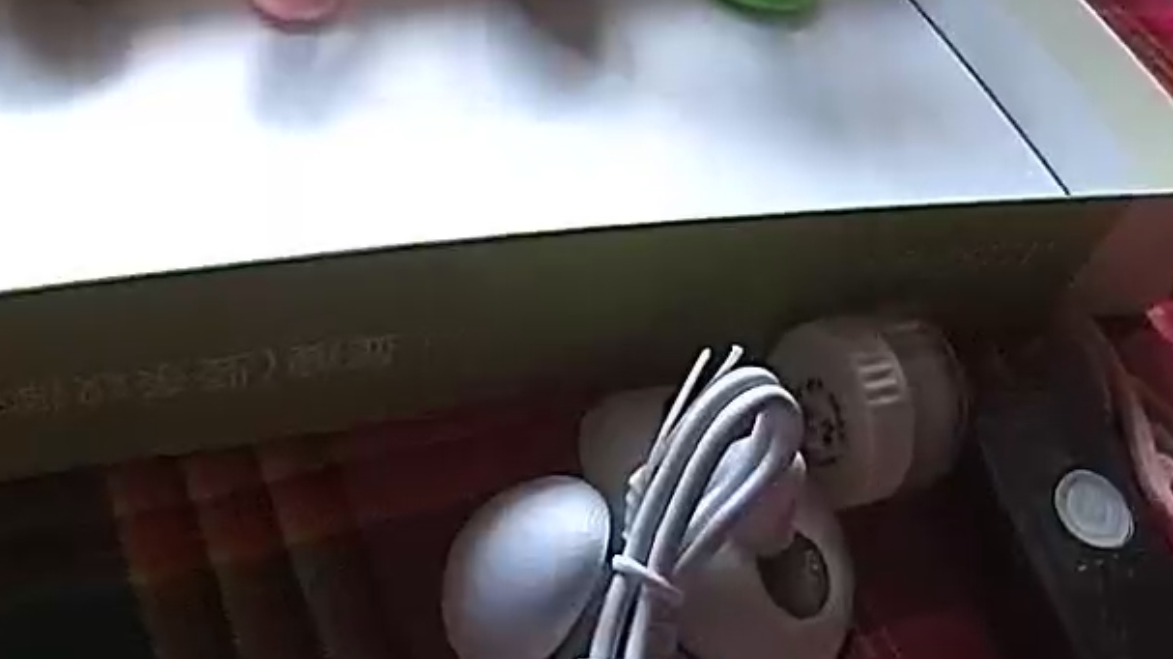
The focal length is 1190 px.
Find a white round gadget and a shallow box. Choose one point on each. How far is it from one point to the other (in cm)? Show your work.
White round gadget: at (532, 555), depth ≈ 13.1 cm
Shallow box: at (145, 225), depth ≈ 17.5 cm
Offset across the image ≈ 7.4 cm
Depth offset = 17.5 - 13.1 = 4.4 cm
Straight-line distance = √(offset across the image² + depth offset²) = √(7.4² + 4.4²) = 8.6 cm
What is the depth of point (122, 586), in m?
0.141
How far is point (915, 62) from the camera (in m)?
0.251
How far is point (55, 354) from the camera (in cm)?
12.7
